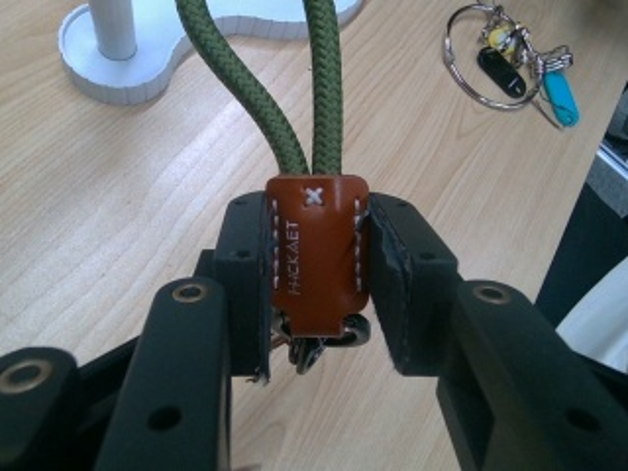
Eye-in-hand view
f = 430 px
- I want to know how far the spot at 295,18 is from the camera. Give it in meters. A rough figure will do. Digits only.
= 0.27
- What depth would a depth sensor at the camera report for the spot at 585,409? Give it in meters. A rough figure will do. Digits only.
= 0.05
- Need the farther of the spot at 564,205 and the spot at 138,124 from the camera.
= spot at 564,205
